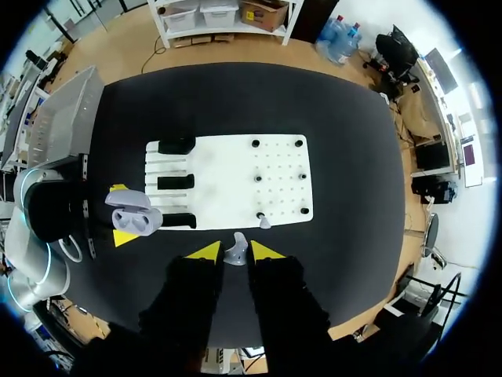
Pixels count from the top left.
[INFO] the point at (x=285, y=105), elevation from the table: 0.000 m.
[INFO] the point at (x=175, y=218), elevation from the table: 0.026 m.
